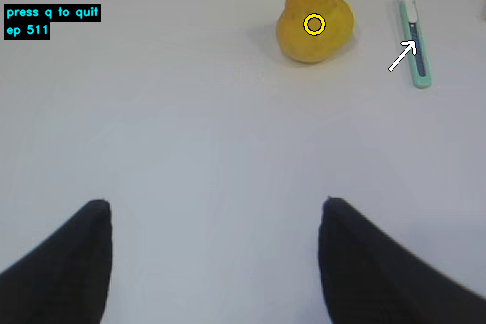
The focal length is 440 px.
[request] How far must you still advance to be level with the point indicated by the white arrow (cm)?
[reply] 34.6 centimetres.
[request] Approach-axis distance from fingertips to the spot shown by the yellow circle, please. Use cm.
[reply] 31.6 centimetres.
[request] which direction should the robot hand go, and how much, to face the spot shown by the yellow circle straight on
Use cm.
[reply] Right 9.6 centimetres, up 0.2 centimetres.
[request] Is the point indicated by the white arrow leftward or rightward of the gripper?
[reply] Right.
